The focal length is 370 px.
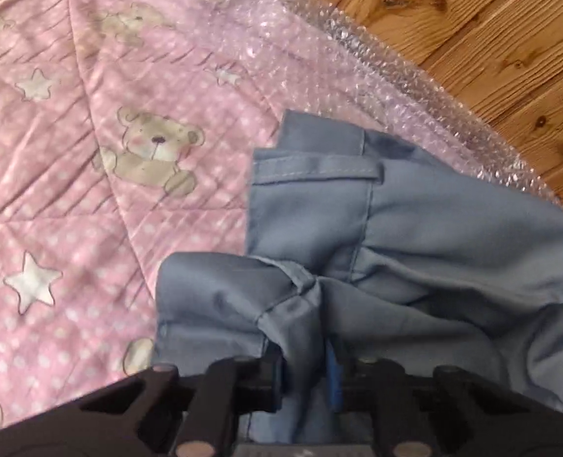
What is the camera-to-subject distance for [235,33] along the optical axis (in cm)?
25.0

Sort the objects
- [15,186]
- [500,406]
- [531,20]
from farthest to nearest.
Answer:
[531,20]
[15,186]
[500,406]

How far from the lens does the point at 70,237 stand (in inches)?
5.88

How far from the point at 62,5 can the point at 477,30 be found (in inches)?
12.88

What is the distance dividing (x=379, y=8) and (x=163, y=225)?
0.799 ft

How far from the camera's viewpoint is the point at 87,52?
0.634 ft

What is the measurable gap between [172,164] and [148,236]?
0.046 meters

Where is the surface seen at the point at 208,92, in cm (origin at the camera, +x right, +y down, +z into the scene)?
(-4.9, -9.0, 22.4)

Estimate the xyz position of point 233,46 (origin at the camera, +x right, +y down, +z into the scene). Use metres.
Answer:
(-0.038, -0.137, 0.248)

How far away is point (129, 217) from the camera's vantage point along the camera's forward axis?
6.60 inches

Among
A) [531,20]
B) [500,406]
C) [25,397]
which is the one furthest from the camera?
[531,20]

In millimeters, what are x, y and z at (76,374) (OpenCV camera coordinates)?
(-87, 59, 126)

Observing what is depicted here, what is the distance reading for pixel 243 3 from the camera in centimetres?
24.9

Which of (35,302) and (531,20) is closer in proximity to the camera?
(35,302)

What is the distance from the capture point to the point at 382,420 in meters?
0.064

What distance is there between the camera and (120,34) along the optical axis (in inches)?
8.31

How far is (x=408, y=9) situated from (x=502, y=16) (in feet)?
0.262

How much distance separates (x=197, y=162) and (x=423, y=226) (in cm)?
12.6

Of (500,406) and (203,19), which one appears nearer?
(500,406)

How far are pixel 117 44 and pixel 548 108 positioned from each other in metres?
0.363

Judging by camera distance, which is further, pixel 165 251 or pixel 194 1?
pixel 194 1

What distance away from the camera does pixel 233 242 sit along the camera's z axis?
0.189 meters

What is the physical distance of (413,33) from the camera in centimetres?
26.4
